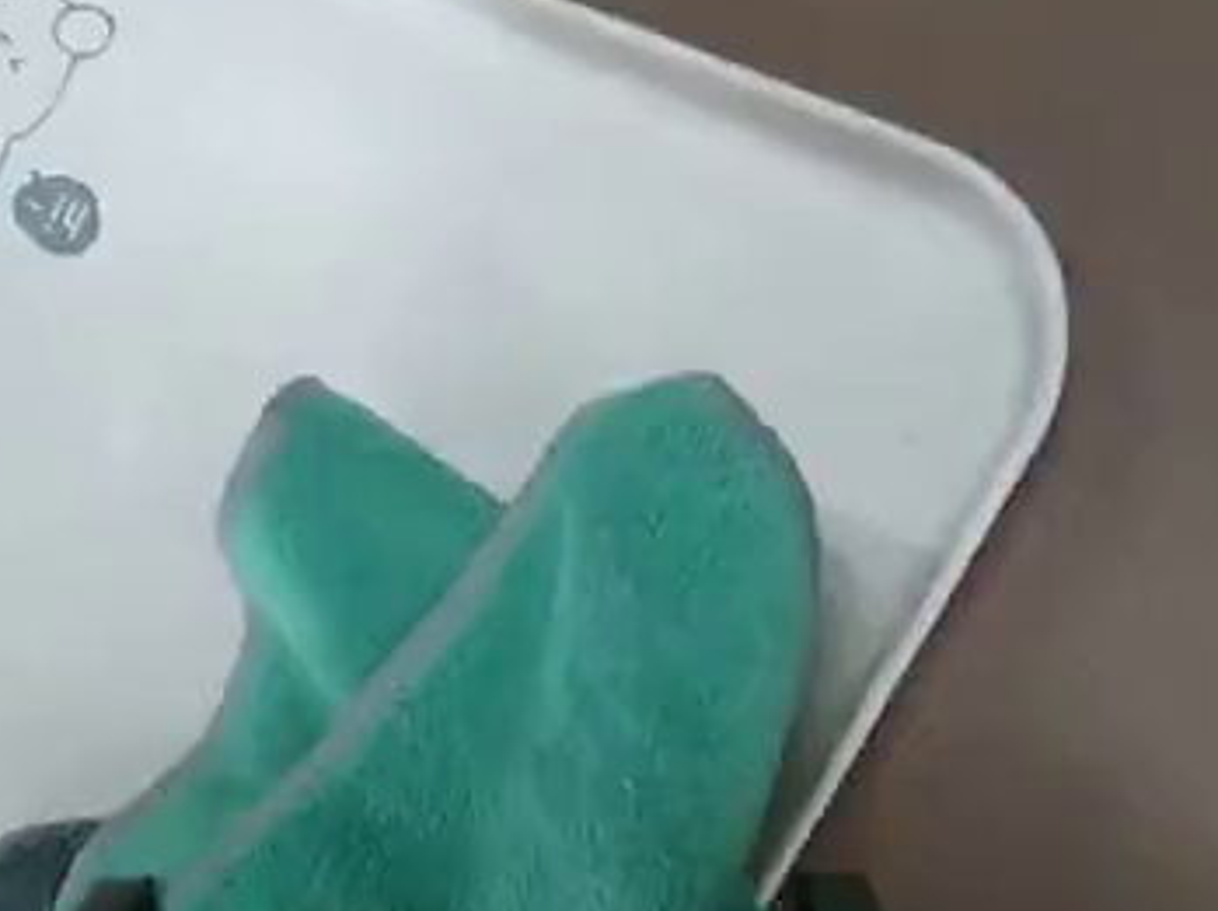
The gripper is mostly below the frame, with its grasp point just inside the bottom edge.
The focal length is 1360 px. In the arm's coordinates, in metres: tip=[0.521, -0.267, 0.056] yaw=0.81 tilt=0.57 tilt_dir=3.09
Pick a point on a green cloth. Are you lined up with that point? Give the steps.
Green cloth: at (525, 773)
Where the gripper would land: (489, 905)
Gap right in the picture ~ 0.002 m
Gap up in the picture ~ 0.015 m
Picture right, in the arm's axes = (cos(yaw), sin(yaw)) = (cos(0.81), sin(0.81)) = (0.689, 0.724)
Picture up, in the arm's axes = (-sin(yaw), cos(yaw)) = (-0.724, 0.689)
Move = gap right * picture right + gap up * picture up = 0.002 * (0.689, 0.724) + 0.015 * (-0.724, 0.689) = (-0.009, 0.012) m
New position = tip + move = (0.521, -0.267) + (-0.009, 0.012) = (0.512, -0.255) m
Distance to move = sqrt((-0.009)**2 + 0.012**2) = 0.015 m
Lined up (within 0.02 m)? 0.015 < 0.02, so yes
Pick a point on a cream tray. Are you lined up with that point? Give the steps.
Cream tray: at (144, 287)
Where the gripper would land: (489, 905)
Gap right in the picture ~ -0.103 m
Gap up in the picture ~ 0.115 m
Picture right, in the arm's axes = (cos(yaw), sin(yaw)) = (cos(0.81), sin(0.81)) = (0.689, 0.724)
Picture up, in the arm's axes = (-sin(yaw), cos(yaw)) = (-0.724, 0.689)
Move = gap right * picture right + gap up * picture up = -0.103 * (0.689, 0.724) + 0.115 * (-0.724, 0.689) = (-0.154, 0.005) m
New position = tip + move = (0.521, -0.267) + (-0.154, 0.005) = (0.367, -0.262) m
Distance to move = sqrt((-0.154)**2 + 0.005**2) = 0.154 m
Lined up (within 0.02 m)? 0.154 >= 0.02, so no
